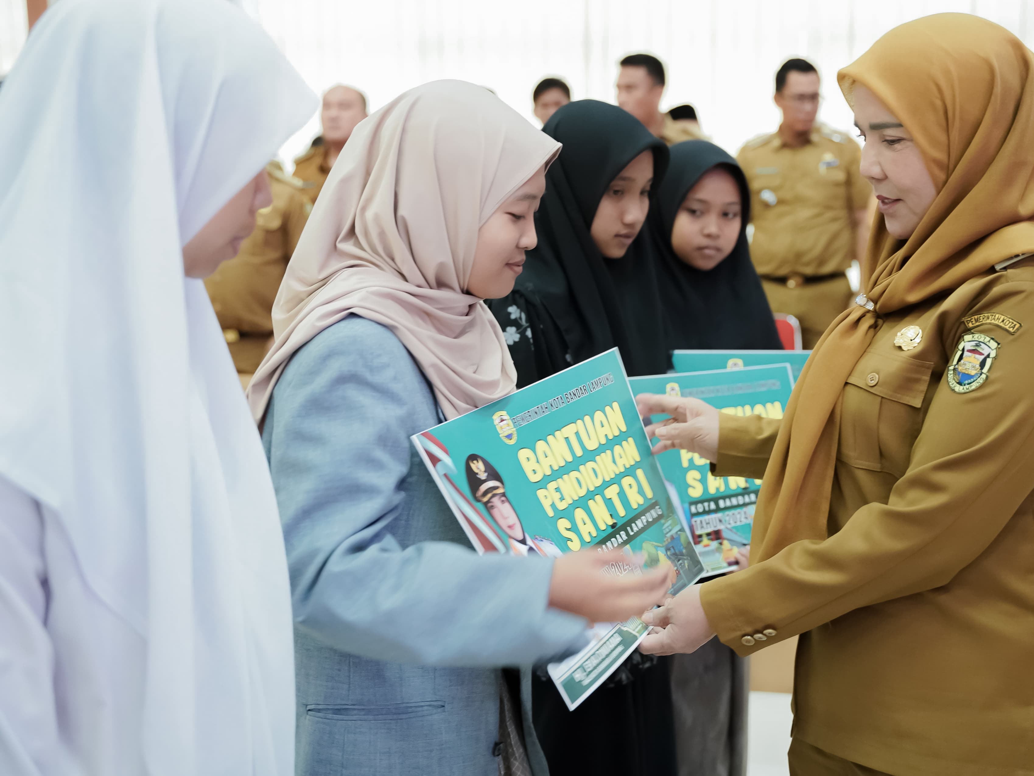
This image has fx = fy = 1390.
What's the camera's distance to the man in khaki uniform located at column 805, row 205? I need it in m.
4.328 m
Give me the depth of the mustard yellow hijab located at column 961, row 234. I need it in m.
1.509 m
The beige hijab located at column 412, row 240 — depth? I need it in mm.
1508 mm
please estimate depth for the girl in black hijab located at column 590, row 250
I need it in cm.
201.7 cm
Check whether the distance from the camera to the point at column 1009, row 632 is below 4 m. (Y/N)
Y
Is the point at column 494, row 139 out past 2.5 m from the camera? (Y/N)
N
